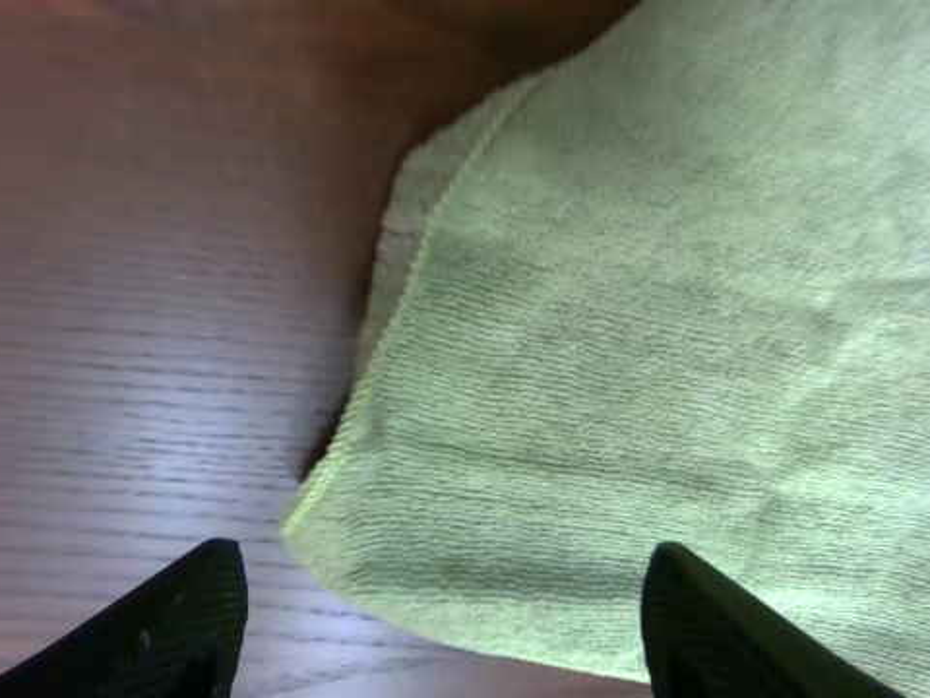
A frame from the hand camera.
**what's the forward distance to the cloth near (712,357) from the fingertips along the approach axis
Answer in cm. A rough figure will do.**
10cm.

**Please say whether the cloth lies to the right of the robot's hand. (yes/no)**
Yes.

